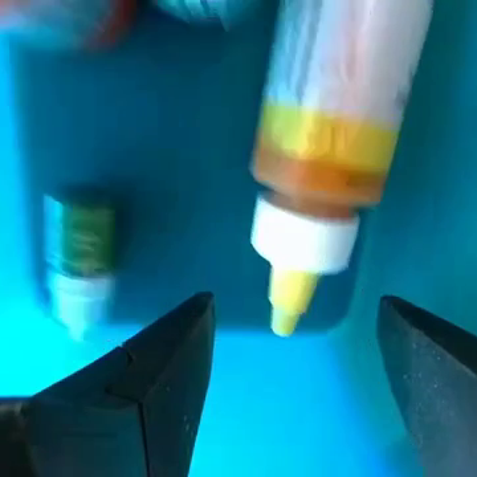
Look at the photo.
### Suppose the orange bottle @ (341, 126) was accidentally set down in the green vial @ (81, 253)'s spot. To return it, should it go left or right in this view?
Right

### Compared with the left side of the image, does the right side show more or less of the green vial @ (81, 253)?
Less

